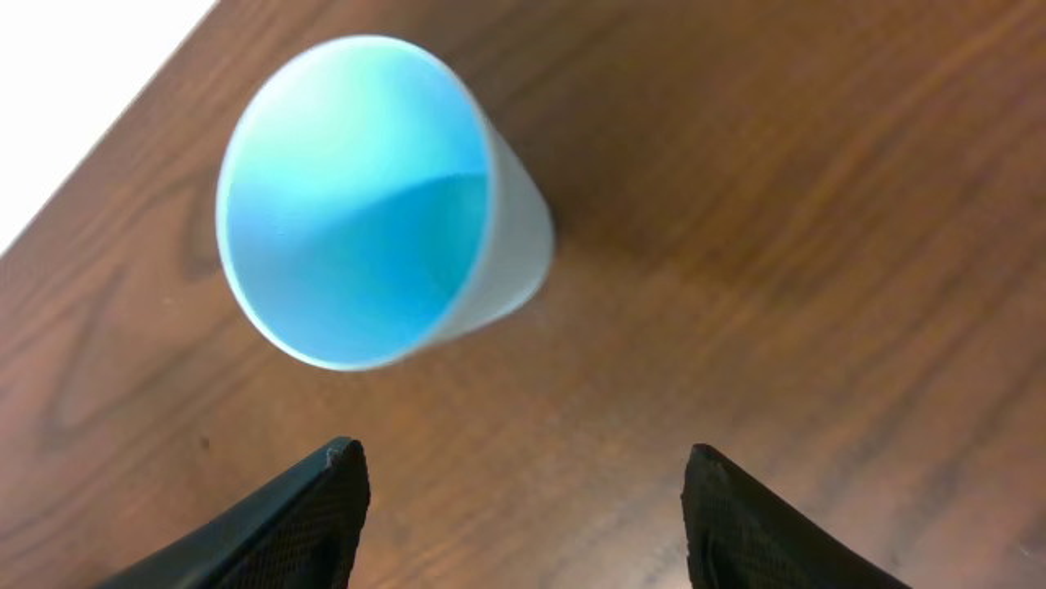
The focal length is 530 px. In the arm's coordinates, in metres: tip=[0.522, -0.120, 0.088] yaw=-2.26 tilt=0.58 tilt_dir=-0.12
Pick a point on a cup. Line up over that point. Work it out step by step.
Cup: pixel (386, 223)
Where the gripper would land: (610, 408)
Error right in the picture ≈ -0.071 m
Error up in the picture ≈ 0.063 m
Picture right, in the arm's axes = (cos(yaw), sin(yaw)) = (cos(-2.26), sin(-2.26)) = (-0.636, -0.772)
Picture up, in the arm's axes = (-sin(yaw), cos(yaw)) = (0.772, -0.636)
Move = error right × picture right + error up × picture up = -0.071 × (-0.636, -0.772) + 0.063 × (0.772, -0.636) = (0.094, 0.015) m
New position = tip + move = (0.522, -0.120) + (0.094, 0.015) = (0.616, -0.105) m
Distance to move = √(0.094² + 0.015²) = 0.095 m
Lined up before the move (within 0.02 m)? 0.095 ≥ 0.02, so no
